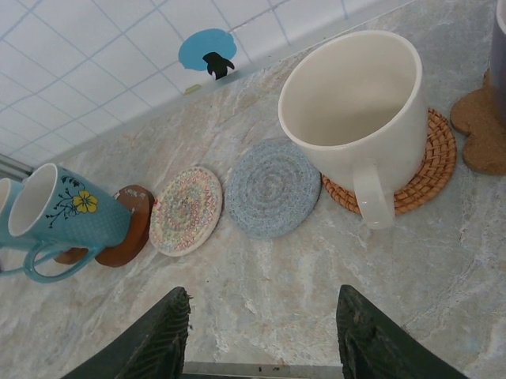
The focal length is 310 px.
- With columns numbered from the right edge, is the column shift that would bring the cream cup near (351, 110) to the centre negative or positive?
[A] negative
[B] positive
- B
- In standard image coordinates, is the x value of the cream cup near (351, 110) greater than half the image width?
[A] no
[B] yes
- B
